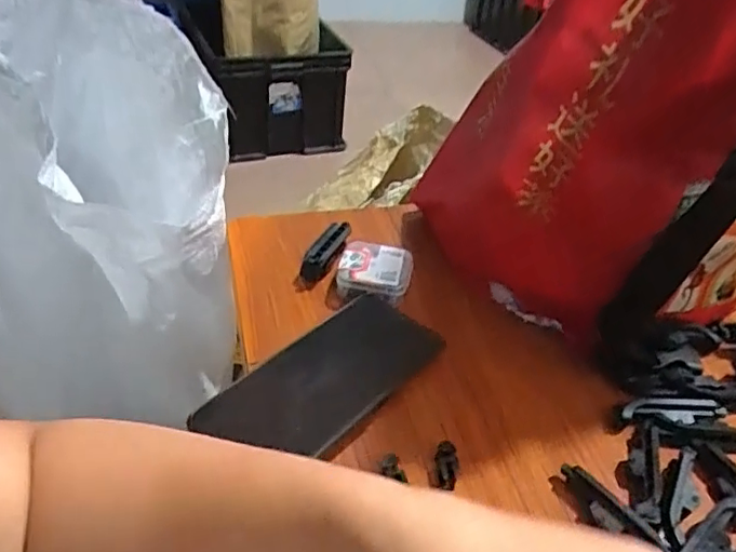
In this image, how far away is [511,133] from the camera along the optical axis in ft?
1.407

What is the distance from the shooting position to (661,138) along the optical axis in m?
0.345

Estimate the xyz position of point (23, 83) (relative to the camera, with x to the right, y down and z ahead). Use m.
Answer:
(-0.258, -0.144, 0.482)

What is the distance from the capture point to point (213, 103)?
0.627 m

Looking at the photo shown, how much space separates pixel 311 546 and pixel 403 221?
1.351ft

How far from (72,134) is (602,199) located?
645 millimetres

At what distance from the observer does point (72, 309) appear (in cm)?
67.0

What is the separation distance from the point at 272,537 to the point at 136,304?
1.243 feet

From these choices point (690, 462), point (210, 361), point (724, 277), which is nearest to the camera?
point (690, 462)

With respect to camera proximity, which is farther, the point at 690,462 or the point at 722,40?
the point at 690,462

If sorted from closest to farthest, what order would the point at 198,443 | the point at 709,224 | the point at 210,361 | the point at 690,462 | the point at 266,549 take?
the point at 266,549, the point at 198,443, the point at 709,224, the point at 690,462, the point at 210,361

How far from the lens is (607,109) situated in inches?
14.01

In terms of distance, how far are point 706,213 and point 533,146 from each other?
111mm

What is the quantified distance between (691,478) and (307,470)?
25.9 cm

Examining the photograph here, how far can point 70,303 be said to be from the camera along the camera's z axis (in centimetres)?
66.5

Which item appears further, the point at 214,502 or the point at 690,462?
the point at 690,462

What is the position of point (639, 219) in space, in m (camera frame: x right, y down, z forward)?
(0.168, -0.035, 0.396)

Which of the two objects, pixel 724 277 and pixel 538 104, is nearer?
pixel 538 104

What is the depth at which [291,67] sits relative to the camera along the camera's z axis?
1.892 m

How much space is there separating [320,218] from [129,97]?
30.8 centimetres

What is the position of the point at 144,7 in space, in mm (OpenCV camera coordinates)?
(-207, -249, 593)

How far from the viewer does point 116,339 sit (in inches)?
27.22

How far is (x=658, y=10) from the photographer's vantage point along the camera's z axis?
316mm
